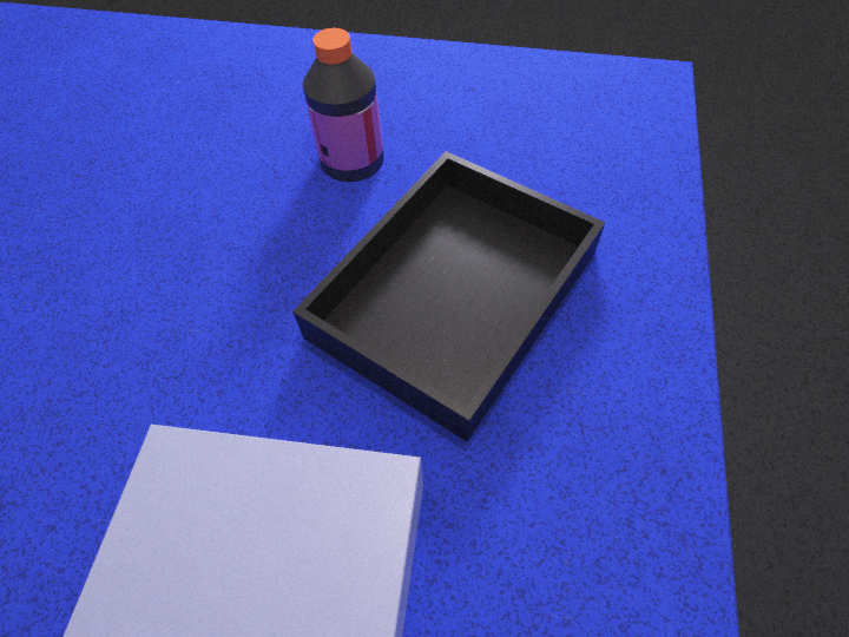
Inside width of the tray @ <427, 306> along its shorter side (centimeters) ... 14.3 centimeters
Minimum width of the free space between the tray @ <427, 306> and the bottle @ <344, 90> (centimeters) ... 6.5 centimeters
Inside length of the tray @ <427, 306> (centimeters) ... 19.5 centimeters
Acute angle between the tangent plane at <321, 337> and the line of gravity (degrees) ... 0°
